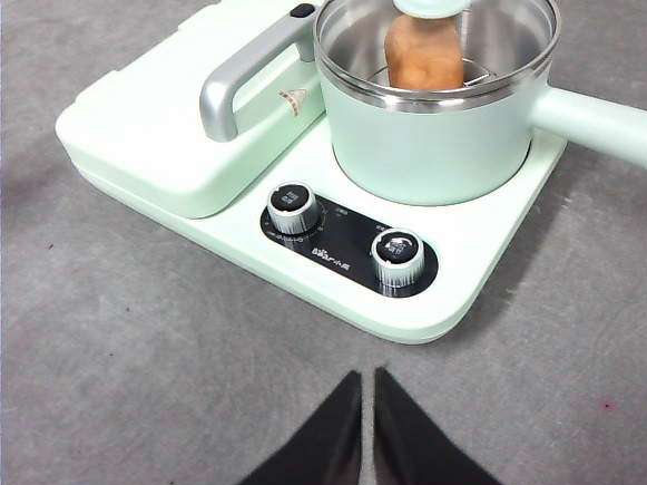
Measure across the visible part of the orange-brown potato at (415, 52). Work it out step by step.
True span: about 5.0 cm
Edge pixels: (386, 52), (461, 52)
Apparent span = 461 - 386 = 75 px
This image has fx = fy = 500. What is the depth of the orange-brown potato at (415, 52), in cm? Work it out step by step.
Distance = focal length * true span / apparent span = 500 * 5.0 / 75 = 33.3 cm
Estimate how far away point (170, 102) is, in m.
0.40
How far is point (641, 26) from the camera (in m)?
0.56
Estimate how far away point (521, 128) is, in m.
0.32
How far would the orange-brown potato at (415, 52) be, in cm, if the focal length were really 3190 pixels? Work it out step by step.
Distance = focal length * true span / apparent span = 3190 * 5.0 / 75 = 212.7 cm
